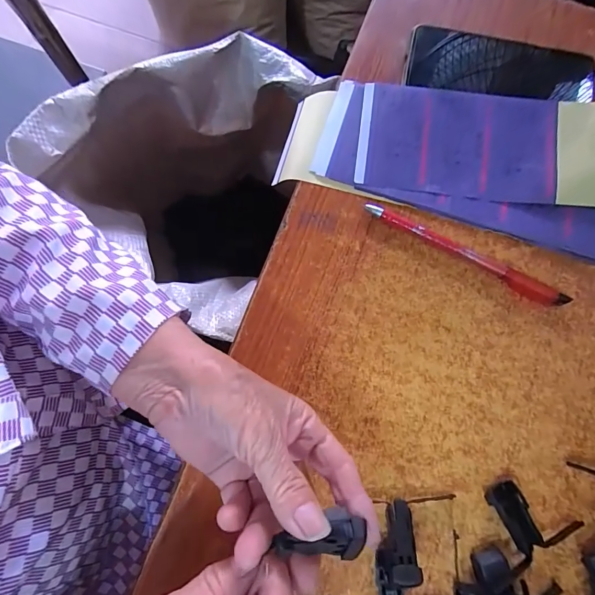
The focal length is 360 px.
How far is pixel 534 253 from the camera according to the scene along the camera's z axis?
0.299 metres

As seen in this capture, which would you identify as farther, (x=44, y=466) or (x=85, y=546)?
(x=85, y=546)

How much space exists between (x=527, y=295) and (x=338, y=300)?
154 mm

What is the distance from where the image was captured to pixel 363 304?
290 mm

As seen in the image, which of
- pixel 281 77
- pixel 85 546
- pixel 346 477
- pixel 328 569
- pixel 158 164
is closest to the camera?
pixel 346 477

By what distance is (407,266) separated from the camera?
0.976 feet

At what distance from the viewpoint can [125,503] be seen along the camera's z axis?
1.050 ft

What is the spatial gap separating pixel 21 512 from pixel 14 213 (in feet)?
0.644

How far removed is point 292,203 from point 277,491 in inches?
8.55

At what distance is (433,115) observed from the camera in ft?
1.006

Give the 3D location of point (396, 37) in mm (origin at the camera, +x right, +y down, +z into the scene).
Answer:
(91, -240, 331)

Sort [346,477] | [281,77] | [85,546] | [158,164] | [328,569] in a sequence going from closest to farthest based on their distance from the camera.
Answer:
[346,477], [328,569], [85,546], [281,77], [158,164]

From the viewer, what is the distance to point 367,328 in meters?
0.286

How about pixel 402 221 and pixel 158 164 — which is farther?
pixel 158 164

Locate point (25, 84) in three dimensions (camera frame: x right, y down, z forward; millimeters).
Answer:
(-760, -595, 1004)

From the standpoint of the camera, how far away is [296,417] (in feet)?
0.724

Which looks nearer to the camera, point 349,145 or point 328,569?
point 328,569

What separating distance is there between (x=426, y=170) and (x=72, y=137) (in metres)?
0.352

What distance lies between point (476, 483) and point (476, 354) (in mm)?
94

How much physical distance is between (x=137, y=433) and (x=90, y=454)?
6.1 centimetres

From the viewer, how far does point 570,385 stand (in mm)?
279

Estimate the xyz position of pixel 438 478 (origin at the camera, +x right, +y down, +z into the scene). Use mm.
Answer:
(104, 133, 265)

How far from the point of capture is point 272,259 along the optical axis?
0.976ft
